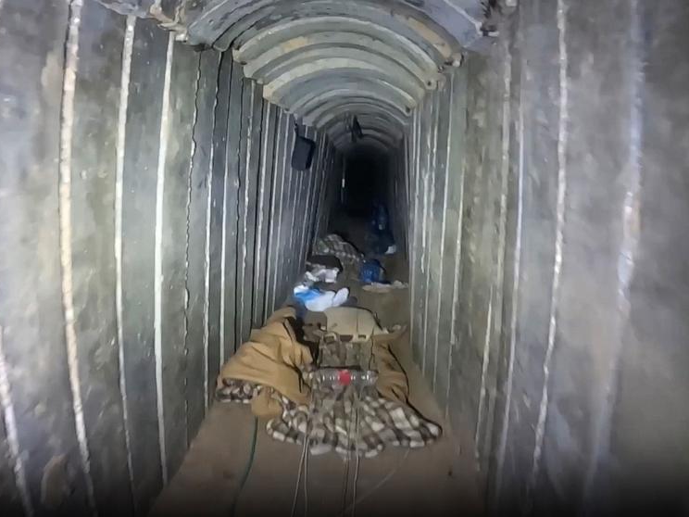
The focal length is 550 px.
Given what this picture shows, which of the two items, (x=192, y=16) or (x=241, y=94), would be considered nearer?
(x=192, y=16)

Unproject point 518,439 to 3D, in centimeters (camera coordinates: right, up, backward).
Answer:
(61, -64, -190)

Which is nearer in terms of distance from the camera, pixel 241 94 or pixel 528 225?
pixel 528 225

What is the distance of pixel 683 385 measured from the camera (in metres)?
1.00

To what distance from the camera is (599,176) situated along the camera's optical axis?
128 centimetres

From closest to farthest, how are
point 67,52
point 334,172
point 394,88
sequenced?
point 67,52 < point 394,88 < point 334,172

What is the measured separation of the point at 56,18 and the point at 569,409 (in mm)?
1724

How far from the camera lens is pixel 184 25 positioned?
6.98ft

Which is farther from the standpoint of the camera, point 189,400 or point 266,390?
point 266,390

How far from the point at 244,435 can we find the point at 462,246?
5.41 ft

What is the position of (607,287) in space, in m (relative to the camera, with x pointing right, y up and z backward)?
(0.62, -0.07, -1.25)

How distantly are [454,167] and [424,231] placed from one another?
95cm

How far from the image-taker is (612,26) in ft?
3.97

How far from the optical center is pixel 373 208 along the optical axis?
10.5m

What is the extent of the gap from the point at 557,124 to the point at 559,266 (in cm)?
41

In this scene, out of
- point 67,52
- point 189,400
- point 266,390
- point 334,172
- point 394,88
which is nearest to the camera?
point 67,52

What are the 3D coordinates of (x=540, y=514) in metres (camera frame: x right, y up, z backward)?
(0.62, -0.81, -1.68)

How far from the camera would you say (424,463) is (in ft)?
9.59

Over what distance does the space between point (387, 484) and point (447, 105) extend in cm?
202

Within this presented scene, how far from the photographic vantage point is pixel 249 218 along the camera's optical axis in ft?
12.5

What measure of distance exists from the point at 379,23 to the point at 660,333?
97.7 inches

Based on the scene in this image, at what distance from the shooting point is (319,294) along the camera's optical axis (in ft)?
18.3

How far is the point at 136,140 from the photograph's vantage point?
6.51ft
